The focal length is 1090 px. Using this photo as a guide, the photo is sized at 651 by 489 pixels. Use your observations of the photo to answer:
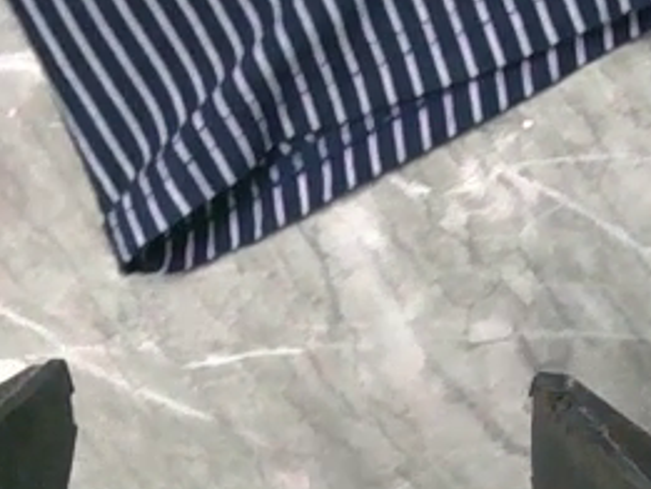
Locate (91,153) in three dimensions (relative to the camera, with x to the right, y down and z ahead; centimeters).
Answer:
(-5.7, -2.2, 26.5)

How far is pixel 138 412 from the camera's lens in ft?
0.925

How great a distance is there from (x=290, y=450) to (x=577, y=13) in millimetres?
127

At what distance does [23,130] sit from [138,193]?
41mm

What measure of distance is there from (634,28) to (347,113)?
0.067 meters

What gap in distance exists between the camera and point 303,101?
25.6 cm

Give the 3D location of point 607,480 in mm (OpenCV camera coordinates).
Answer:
(27, 23, 103)

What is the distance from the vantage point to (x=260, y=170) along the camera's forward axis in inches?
10.39

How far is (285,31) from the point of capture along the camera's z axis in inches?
9.81

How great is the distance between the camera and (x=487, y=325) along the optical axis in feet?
0.850

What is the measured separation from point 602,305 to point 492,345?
0.090 ft

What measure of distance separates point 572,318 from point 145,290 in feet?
0.348

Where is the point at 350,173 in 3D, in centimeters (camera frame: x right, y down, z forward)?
(0.6, -1.7, 25.8)

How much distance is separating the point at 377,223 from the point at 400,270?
0.013 m

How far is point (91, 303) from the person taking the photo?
28.0 cm

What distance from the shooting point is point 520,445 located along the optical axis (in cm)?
26.2

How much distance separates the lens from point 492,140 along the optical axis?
0.827 ft

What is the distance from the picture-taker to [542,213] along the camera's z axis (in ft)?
0.828
